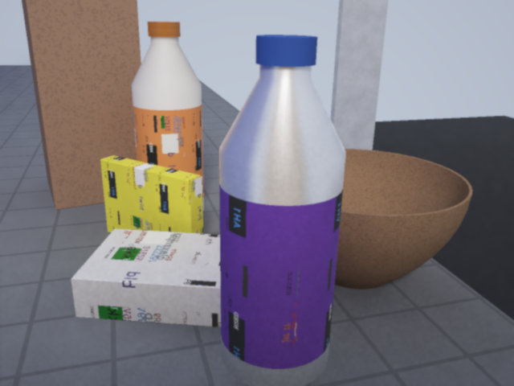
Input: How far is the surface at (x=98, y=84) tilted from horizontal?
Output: about 90 deg
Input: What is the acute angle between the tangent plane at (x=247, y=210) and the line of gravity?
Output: about 0 deg
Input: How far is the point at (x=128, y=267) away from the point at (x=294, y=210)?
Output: about 0.154 meters
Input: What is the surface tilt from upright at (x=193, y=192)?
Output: about 0 deg
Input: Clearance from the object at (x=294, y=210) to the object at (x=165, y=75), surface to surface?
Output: about 0.181 meters
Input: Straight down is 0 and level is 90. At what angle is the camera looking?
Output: about 69 deg
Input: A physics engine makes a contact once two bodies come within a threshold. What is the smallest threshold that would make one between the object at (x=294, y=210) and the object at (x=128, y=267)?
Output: about 0.008 meters
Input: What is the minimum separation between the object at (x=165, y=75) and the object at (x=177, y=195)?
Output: about 0.028 meters
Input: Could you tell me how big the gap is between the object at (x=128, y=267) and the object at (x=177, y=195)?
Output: about 0.009 meters
